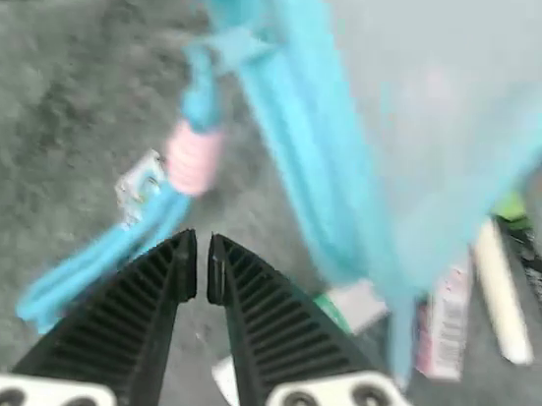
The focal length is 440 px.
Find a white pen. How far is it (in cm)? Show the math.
Pixel: (503, 294)
Edges: (481, 227), (519, 364)
Span in pixels = √((519 - 481)² + (364 - 227)²) = 142 px
Actual span ≈ 6.8 cm
Distance from the camera = focal length · actual span / span in pixels = 440 · 6.8 / 142 = 21.1 cm
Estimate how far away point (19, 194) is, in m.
0.19
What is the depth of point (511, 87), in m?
0.22
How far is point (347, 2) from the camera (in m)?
0.20
